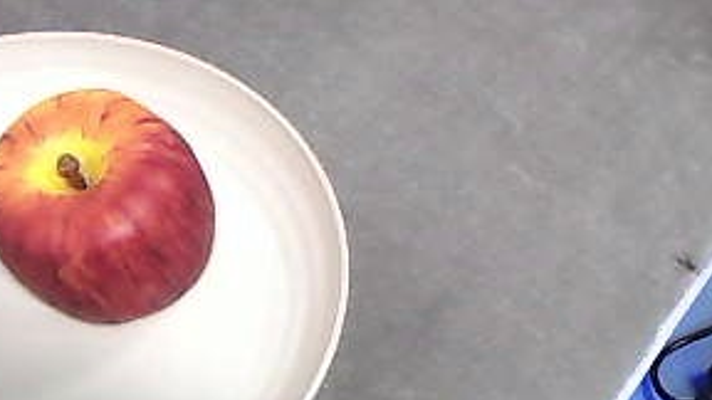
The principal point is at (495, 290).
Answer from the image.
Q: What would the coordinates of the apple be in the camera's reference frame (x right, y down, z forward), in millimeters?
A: [-124, -28, 348]
